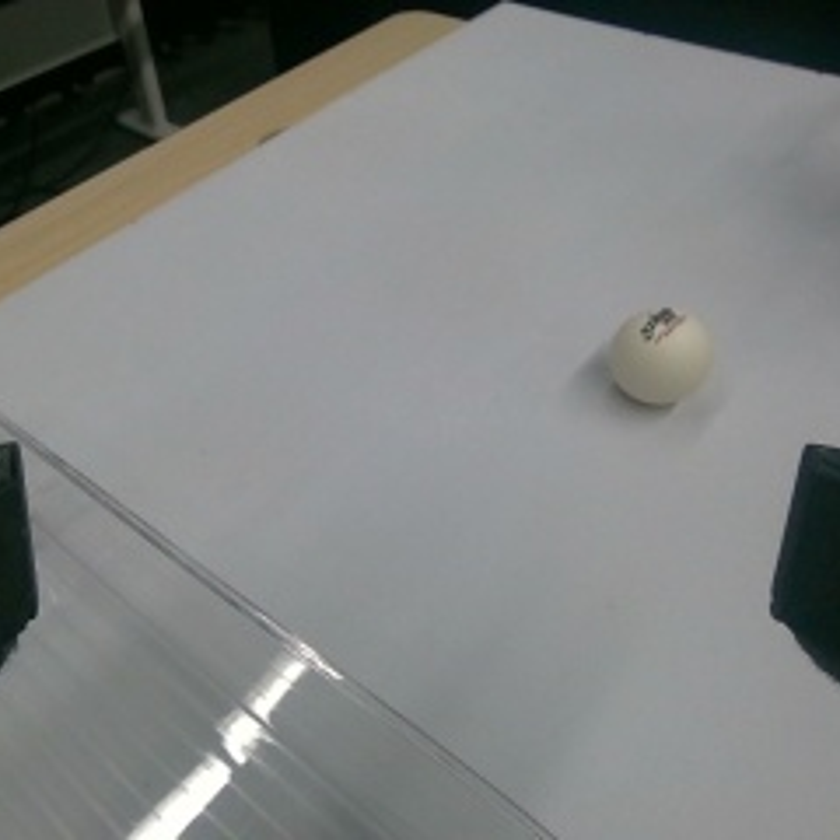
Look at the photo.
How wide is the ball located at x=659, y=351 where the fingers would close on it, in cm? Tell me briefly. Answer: The physical width of the ball located at x=659, y=351 comes out to 4.2cm.
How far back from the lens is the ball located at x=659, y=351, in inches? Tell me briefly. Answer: Seen from the camera, the ball located at x=659, y=351 lies at a depth of 11.8in.
